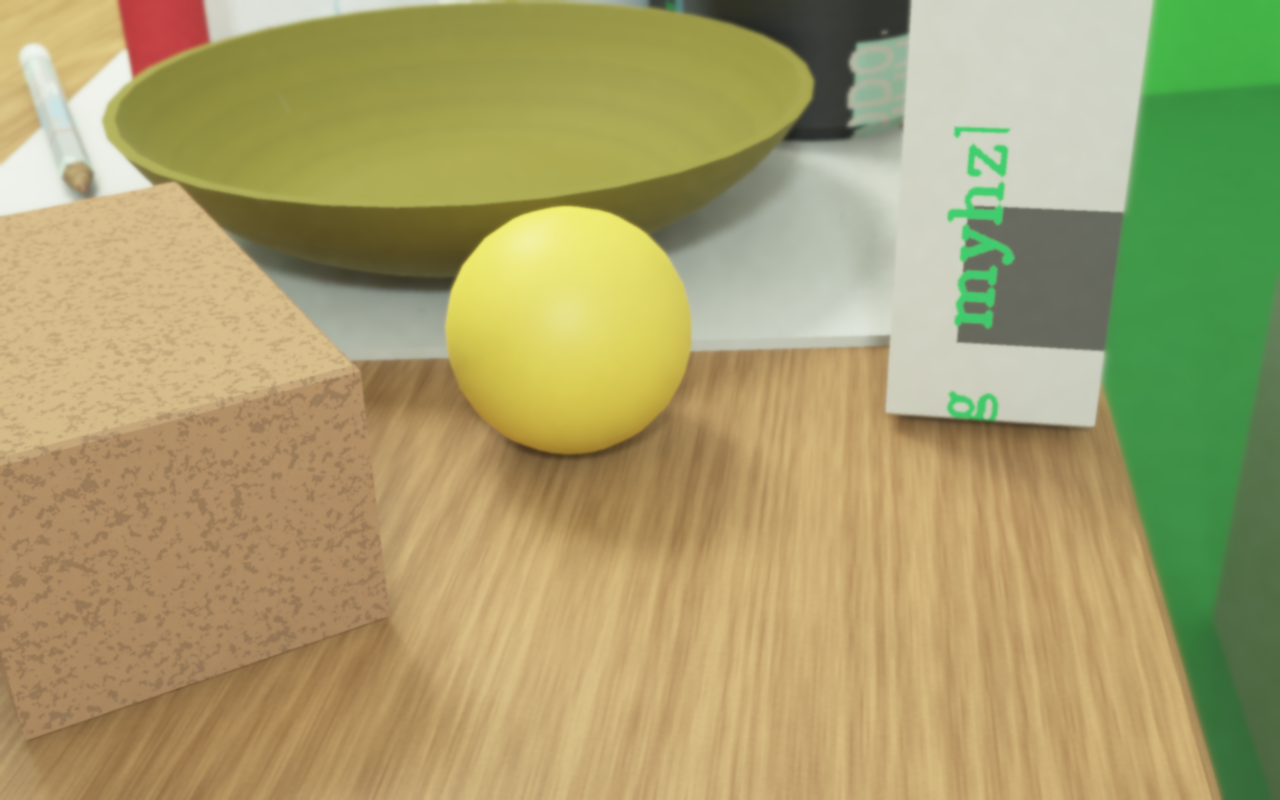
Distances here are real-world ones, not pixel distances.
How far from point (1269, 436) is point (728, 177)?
1.132 metres

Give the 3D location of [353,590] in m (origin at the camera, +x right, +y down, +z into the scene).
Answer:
(-0.043, 0.029, 0.228)

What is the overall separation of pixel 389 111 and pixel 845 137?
12.8 cm

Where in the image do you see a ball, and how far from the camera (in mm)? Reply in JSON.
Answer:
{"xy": [568, 330], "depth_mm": 251}

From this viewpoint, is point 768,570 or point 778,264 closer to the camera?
point 768,570

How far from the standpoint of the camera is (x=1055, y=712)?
212 mm

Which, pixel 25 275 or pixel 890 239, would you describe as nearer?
pixel 25 275

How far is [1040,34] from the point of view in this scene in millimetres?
246

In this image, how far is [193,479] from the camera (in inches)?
8.16

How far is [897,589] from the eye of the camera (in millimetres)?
239

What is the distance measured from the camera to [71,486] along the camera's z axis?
198 millimetres

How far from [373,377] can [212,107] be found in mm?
124

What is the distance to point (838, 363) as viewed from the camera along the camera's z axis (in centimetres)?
30.9

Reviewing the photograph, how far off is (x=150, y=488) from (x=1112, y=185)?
16.2cm

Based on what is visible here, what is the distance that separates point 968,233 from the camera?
0.866 feet

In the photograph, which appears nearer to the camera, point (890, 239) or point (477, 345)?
point (477, 345)

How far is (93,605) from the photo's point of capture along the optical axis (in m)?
0.207

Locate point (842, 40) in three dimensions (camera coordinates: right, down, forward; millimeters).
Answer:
(54, -97, 407)
